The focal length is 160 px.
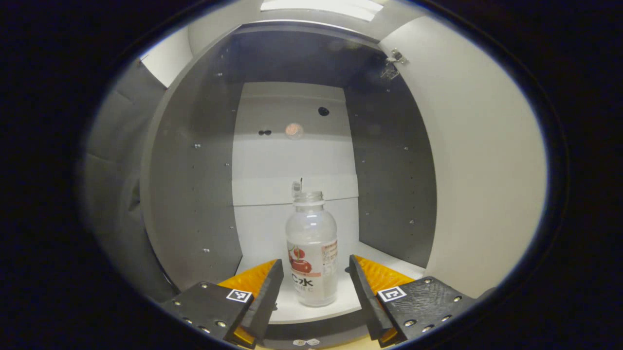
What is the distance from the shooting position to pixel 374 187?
1.396ft

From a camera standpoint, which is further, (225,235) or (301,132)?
(301,132)

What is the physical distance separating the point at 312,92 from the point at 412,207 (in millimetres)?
539

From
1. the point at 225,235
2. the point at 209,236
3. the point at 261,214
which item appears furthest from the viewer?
the point at 261,214

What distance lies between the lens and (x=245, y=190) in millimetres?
422

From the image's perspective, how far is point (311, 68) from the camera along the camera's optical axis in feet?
1.348

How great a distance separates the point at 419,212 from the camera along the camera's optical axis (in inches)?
10.17

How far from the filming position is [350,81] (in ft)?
1.554

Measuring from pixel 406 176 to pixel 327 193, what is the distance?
0.806ft

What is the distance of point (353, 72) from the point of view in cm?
41.9

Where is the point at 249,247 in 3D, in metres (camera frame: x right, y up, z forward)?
(-0.186, -0.244, 0.406)

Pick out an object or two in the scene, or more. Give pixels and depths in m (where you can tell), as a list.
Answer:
- bottle [312, 253]: 0.169 m
- cabinet door [476, 170]

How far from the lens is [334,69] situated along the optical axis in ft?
1.349

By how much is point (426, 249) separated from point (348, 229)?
29.3 cm

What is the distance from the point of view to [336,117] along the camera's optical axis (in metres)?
0.518

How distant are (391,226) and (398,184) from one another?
0.417 feet

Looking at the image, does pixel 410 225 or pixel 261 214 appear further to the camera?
pixel 261 214

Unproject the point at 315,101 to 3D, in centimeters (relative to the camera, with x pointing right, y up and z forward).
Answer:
(1.6, 31.4, 50.4)
